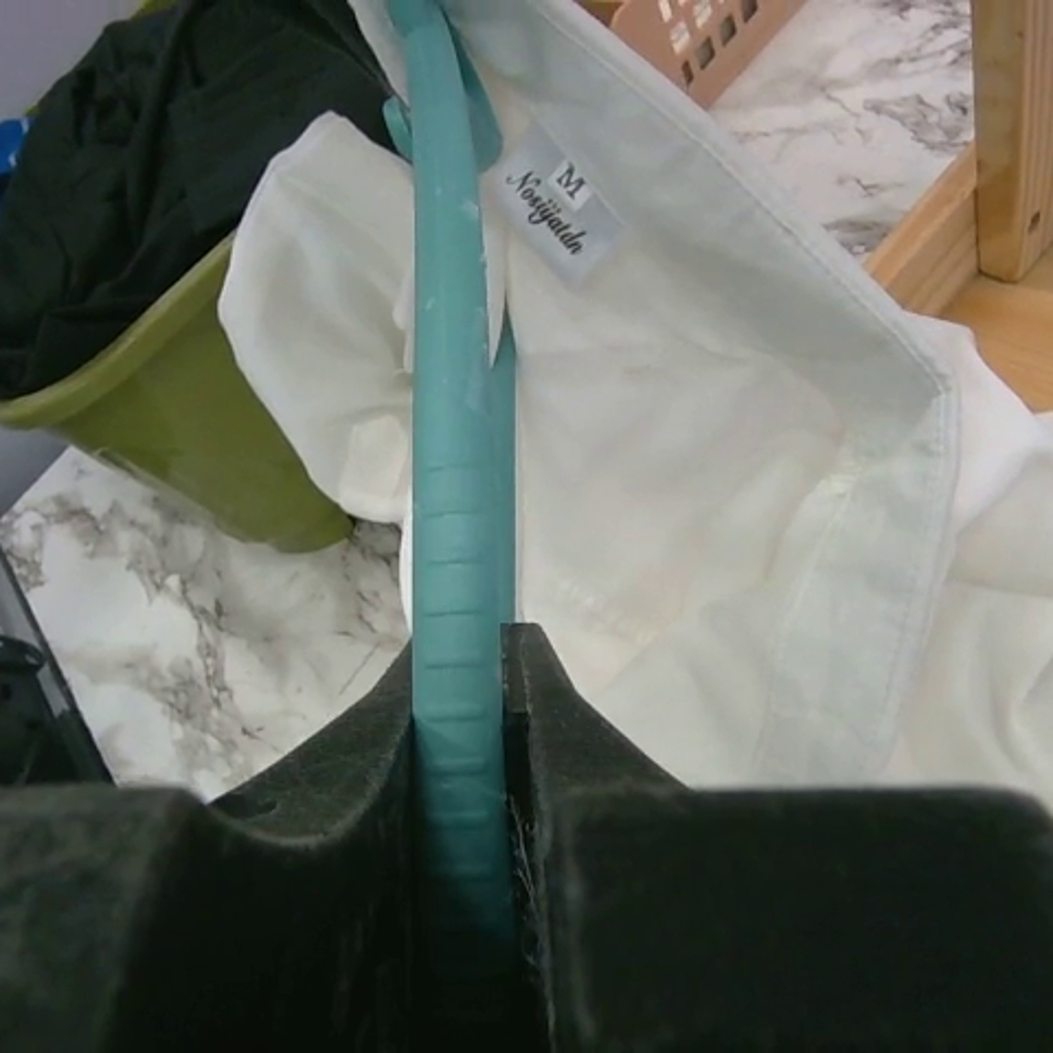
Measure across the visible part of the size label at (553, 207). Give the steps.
Actual size: about 1.8 cm
Endpoints: (525, 233), (585, 179)
Size in the image = sqrt((585 - 525)^2 + (233 - 179)^2) = 81 px
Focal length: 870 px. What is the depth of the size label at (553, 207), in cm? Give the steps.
Distance = focal length * actual size / size in the image = 870 * 1.8 / 81 = 19.3 cm
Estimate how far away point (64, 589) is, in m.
0.57
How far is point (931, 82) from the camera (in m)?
0.44
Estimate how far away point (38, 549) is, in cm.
61.7
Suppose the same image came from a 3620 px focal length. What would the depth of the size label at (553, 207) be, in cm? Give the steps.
Distance = focal length * actual size / size in the image = 3620 * 1.8 / 81 = 80.4 cm
